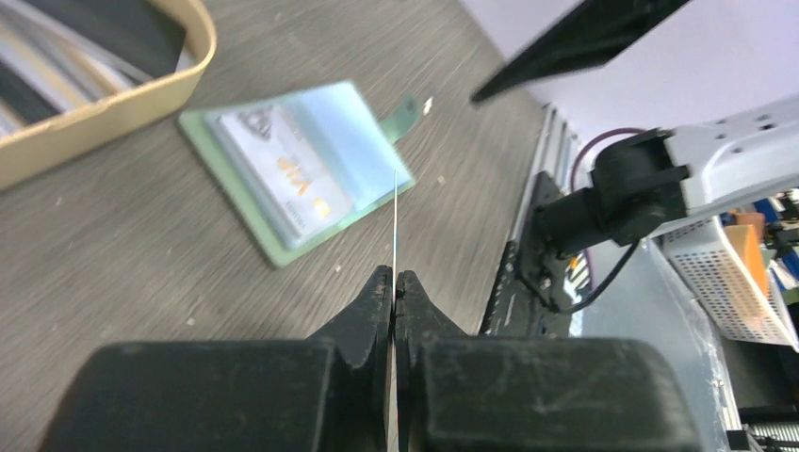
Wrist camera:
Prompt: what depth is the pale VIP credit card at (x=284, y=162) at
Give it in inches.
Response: 10.1 inches

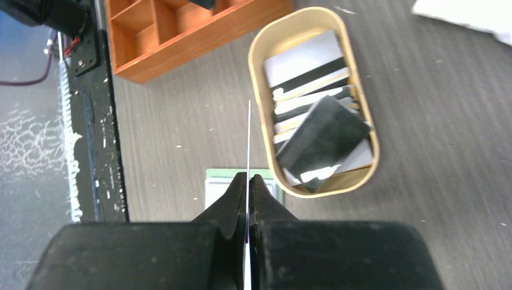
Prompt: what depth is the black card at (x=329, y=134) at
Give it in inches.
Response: 9.8 inches

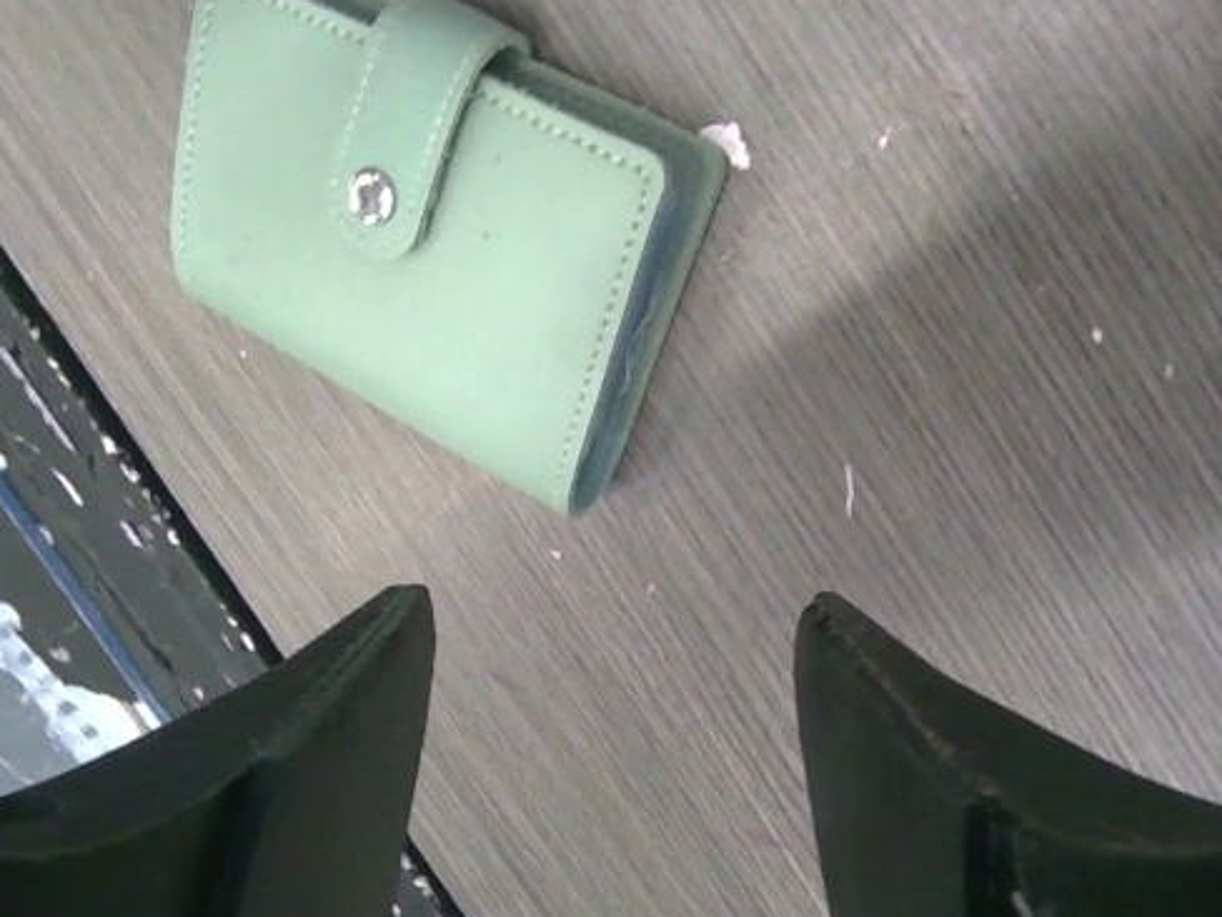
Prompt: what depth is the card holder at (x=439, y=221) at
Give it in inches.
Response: 7.6 inches

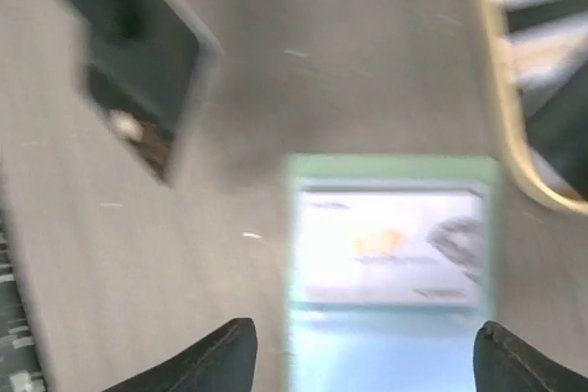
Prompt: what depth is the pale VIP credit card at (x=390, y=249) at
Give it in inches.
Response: 10.4 inches

